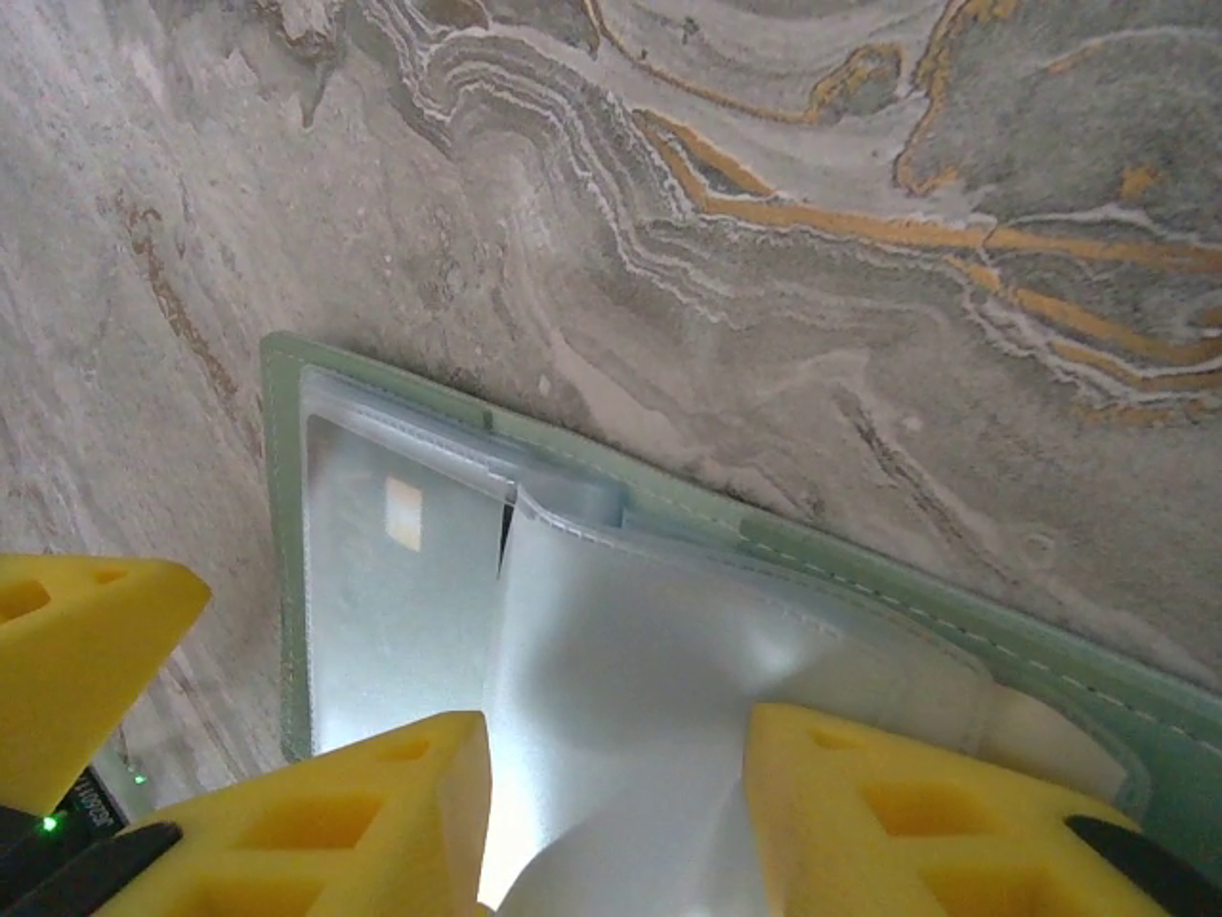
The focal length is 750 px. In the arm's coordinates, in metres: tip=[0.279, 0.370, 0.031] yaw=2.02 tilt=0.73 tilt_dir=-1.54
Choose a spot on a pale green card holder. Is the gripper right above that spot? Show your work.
Pale green card holder: pixel (1165, 717)
Spot straight below the gripper: (649, 723)
Offset right in the image ≈ 0.053 m
Offset up in the image ≈ 0.014 m
Image right, in the arm's axes = (cos(yaw), sin(yaw)) = (cos(2.02), sin(2.02)) = (-0.434, 0.901)
Image up, in the arm's axes = (-sin(yaw), cos(yaw)) = (-0.901, -0.434)
Move = offset right × image right + offset up × image up = 0.053 × (-0.434, 0.901) + 0.014 × (-0.901, -0.434) = (-0.036, 0.042) m
Target = tip + move = (0.279, 0.370) + (-0.036, 0.042) = (0.243, 0.412) m
Length of the move = √((-0.036)² + 0.042²) = 0.055 m
Lined up (within 0.02 m)? 0.055 ≥ 0.02, so no
